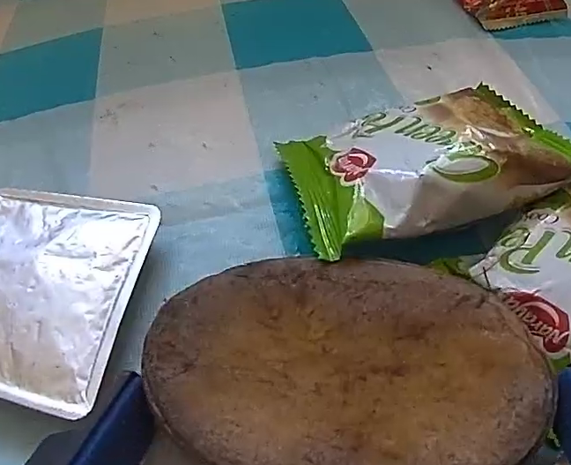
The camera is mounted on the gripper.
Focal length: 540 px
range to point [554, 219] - 128mm
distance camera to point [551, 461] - 106mm
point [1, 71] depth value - 215mm
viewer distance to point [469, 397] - 102mm
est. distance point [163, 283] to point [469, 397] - 84mm
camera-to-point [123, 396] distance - 105mm
